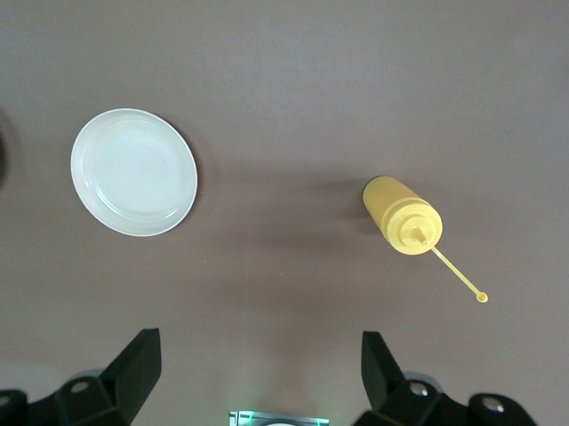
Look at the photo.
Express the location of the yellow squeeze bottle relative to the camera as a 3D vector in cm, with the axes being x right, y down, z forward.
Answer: [13.5, 1.1, 37.6]
